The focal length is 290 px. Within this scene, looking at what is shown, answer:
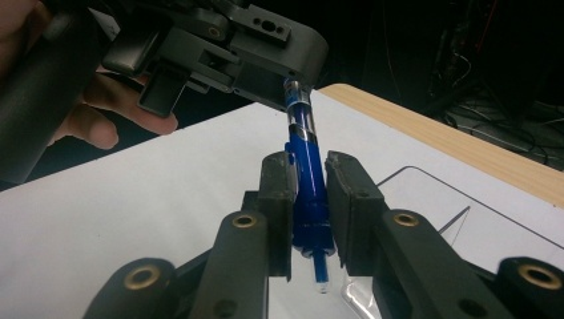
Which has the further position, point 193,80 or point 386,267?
point 193,80

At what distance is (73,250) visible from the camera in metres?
0.279

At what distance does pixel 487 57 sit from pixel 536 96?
1.847 ft

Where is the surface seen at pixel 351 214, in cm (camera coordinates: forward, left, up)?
(7.2, -1.7, -1.4)

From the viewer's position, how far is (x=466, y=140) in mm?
417

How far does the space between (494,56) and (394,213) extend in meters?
2.029

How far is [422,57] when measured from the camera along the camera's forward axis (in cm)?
134.8

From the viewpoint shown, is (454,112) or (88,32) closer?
(88,32)

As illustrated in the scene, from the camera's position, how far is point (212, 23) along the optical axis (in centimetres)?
14.0

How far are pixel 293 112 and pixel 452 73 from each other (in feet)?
6.160

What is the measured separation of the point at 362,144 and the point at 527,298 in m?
0.354

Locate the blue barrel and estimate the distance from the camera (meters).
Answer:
[305,133], 0.099 meters

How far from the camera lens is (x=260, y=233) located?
0.205ft

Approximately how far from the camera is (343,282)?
235mm

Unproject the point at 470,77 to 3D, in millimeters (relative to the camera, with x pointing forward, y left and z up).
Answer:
(1692, -1113, 479)

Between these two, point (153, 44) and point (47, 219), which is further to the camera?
point (47, 219)

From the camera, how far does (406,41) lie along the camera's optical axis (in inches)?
52.24

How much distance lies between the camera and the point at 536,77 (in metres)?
1.192
